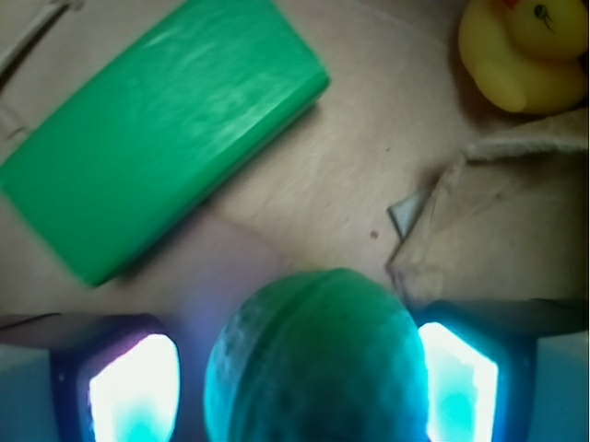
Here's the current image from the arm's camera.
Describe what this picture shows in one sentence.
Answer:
A close-up view from a gripper shows a rounded green object between two brightly lit jaws, with a green block and a yellow rubber duck on a brown, cardboard-like surface.
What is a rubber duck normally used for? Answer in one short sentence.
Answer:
It is normally used as a floating bath toy.
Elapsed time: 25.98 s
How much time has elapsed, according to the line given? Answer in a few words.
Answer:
25.98 seconds
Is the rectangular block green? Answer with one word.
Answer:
Yes
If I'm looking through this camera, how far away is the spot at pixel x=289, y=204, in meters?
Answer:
~0.070 m
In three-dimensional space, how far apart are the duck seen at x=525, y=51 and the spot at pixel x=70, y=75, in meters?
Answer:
~0.101 m
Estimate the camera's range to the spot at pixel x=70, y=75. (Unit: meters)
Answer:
~0.066 m
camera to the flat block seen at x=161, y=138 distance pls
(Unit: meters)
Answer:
~0.054 m
